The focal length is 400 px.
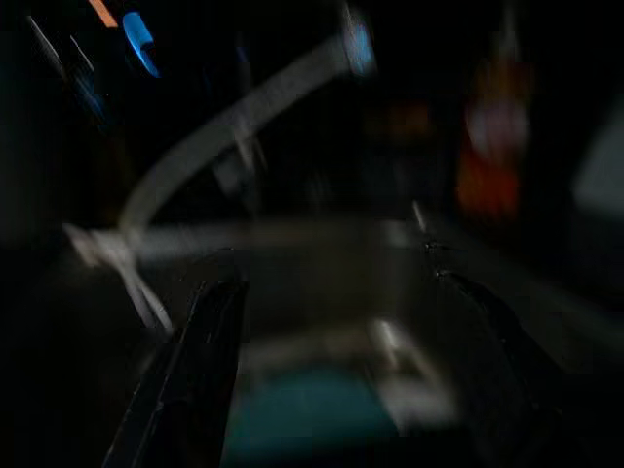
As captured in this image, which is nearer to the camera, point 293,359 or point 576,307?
point 576,307

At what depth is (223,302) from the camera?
0.09 meters

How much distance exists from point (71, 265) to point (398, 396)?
457mm

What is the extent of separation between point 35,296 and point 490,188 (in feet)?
1.95

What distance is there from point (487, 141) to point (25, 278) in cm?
60.2

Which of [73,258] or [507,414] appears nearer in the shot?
[507,414]

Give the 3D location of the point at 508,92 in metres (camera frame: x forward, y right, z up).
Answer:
(0.518, 0.262, 0.172)

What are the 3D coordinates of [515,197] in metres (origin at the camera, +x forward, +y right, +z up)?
(0.563, 0.295, 0.036)

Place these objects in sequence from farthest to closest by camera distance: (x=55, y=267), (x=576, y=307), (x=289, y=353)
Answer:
1. (x=289, y=353)
2. (x=55, y=267)
3. (x=576, y=307)

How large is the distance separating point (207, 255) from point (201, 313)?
500mm

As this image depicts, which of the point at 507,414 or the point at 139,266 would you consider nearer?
the point at 507,414

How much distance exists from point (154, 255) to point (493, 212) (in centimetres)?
48.7

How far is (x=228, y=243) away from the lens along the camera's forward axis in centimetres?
57.2

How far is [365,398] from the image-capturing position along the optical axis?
1.584 ft

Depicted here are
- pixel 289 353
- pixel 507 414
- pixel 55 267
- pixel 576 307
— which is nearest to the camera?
pixel 507 414

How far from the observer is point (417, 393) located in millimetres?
530

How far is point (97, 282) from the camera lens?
51.1 cm

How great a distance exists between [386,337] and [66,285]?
1.507 feet

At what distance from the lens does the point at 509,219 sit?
0.57 metres

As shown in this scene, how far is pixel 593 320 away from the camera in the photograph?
0.35 m

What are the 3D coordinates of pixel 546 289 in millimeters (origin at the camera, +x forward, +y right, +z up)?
(404, 245, -69)

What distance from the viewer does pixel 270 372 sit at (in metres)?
0.60

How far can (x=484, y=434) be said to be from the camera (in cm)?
7.9
